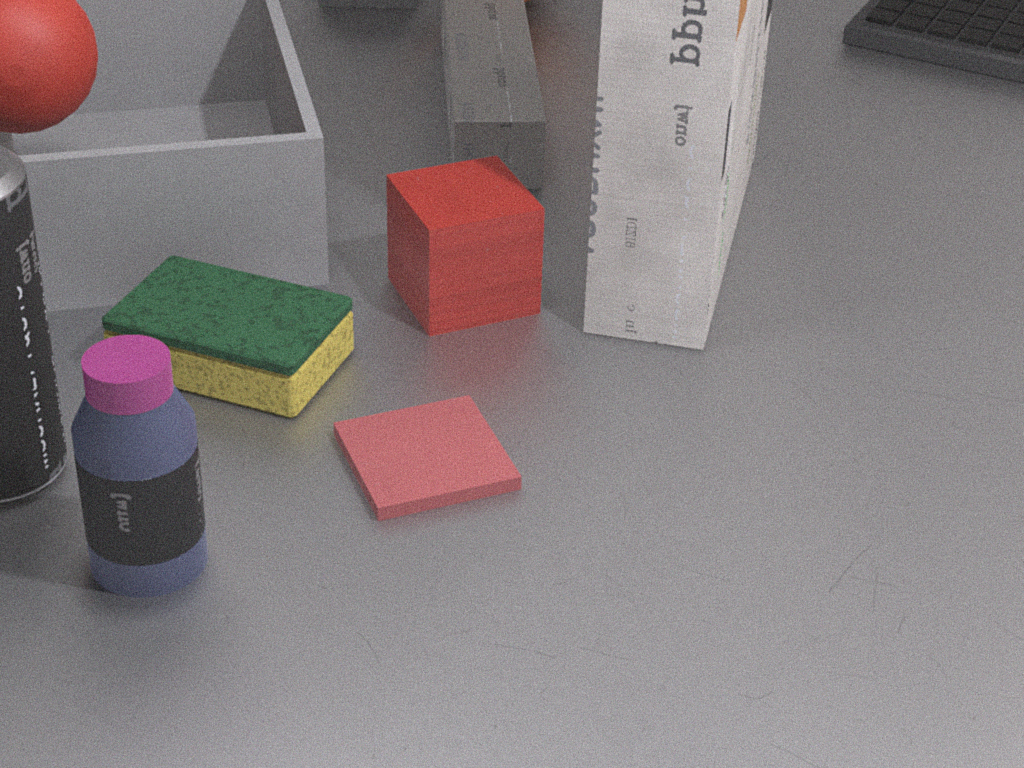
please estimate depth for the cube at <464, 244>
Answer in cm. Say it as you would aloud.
Seventy-six centimetres.
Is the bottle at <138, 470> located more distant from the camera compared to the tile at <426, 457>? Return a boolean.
False
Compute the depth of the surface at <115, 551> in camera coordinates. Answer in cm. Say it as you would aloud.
Sixty-three centimetres.
